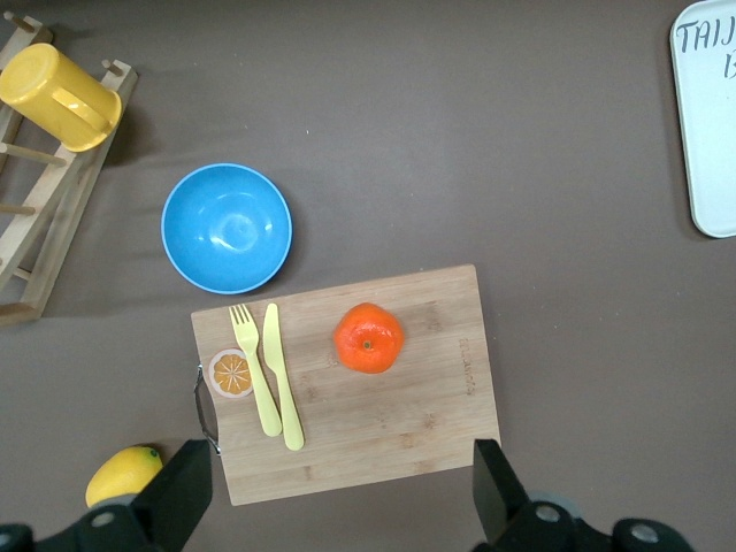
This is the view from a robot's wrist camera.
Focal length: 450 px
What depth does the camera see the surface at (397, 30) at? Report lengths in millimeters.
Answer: It's about 496 mm away.
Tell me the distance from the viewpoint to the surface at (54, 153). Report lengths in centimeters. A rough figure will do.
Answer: The surface at (54, 153) sits about 50 cm away.
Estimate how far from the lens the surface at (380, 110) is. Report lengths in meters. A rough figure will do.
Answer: Close to 0.50 m.
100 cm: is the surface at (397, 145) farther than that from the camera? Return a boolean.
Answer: False
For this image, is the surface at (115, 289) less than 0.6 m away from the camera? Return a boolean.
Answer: True
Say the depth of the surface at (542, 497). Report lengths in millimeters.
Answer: 515 mm or so.
